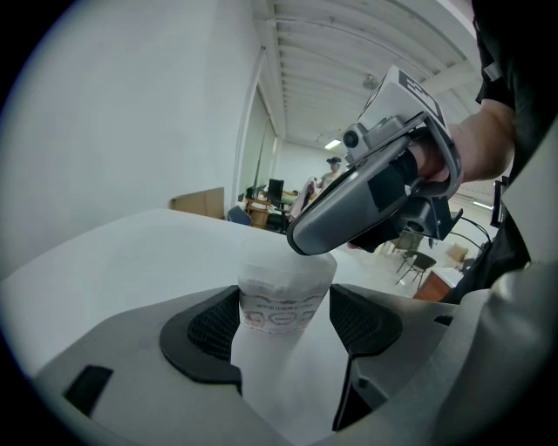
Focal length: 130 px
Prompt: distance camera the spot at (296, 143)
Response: About 4.30 metres

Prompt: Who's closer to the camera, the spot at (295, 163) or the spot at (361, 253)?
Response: The spot at (361, 253)

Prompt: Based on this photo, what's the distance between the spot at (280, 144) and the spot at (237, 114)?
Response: About 3.68 metres

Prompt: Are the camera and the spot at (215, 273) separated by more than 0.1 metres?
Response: Yes

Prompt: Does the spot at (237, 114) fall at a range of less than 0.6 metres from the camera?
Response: No

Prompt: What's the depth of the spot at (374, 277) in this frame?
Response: About 1.91 metres

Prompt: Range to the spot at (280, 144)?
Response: About 4.27 metres

